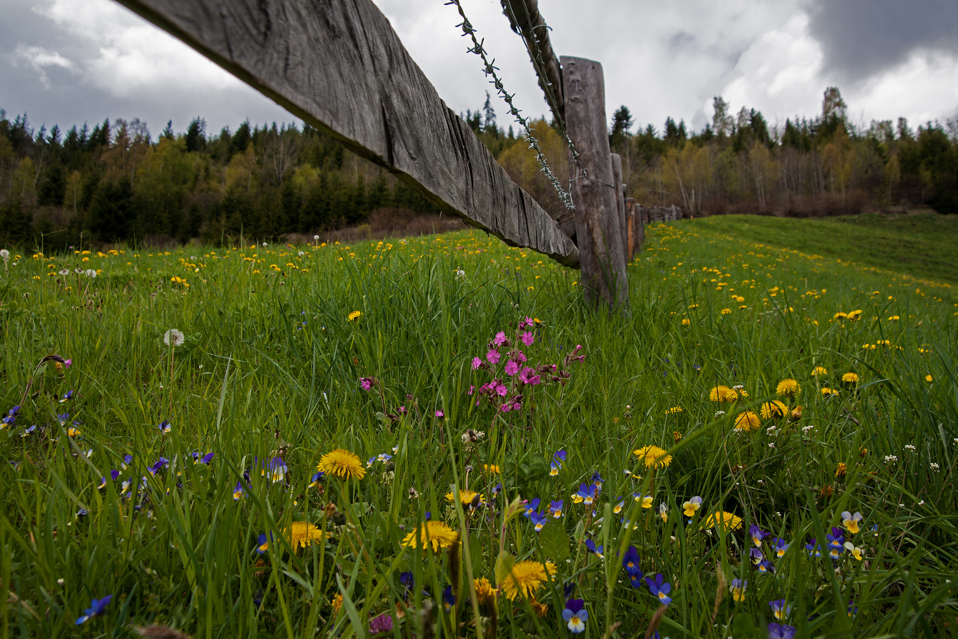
| the spot at pixel <194, 2> vs the yellow dandelion flower at pixel <434, 535> farther | the yellow dandelion flower at pixel <434, 535> |
| the spot at pixel <712, 447> z-depth | 56.6 centimeters |
| 3D dist the spot at pixel <264, 72> to the yellow dandelion flower at pixel <434, 535> | 32.2 centimeters |
| the spot at pixel <194, 2> → the spot at pixel <712, 447> length | 58.1 centimeters |
| depth reading for the spot at pixel <289, 84> | 32.5 centimeters |
| the spot at pixel <264, 72> range from camera | 31.0 centimeters |
